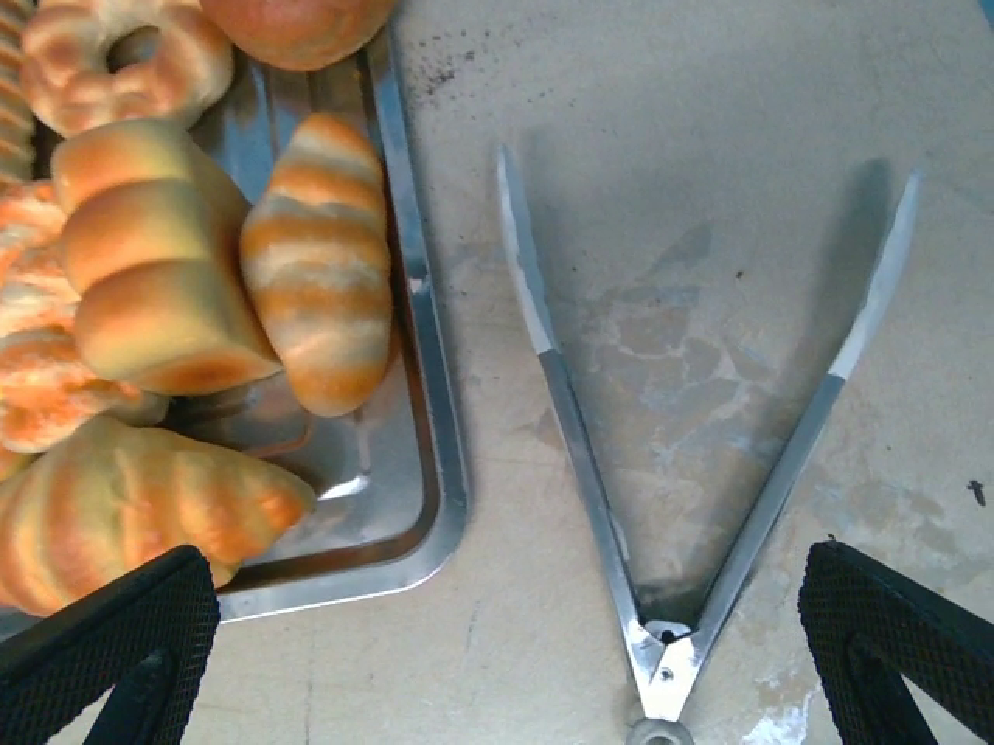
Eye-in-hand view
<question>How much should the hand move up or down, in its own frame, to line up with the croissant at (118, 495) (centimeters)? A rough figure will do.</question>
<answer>Down: 6 cm.</answer>
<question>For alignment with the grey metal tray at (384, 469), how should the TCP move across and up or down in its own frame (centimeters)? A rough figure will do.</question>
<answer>Left: 5 cm / down: 8 cm.</answer>
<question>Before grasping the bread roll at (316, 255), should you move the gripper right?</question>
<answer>No.</answer>
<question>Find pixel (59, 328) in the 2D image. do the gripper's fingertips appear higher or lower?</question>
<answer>Lower.</answer>
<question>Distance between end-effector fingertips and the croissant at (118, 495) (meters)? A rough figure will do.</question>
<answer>Around 0.17 m.</answer>
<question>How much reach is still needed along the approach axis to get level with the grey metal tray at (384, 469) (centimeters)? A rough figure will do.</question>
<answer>Around 14 cm.</answer>
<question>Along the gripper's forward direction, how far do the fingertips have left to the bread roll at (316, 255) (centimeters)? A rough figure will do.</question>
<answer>Around 16 cm.</answer>
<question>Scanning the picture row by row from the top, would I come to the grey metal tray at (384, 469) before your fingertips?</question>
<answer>Yes.</answer>
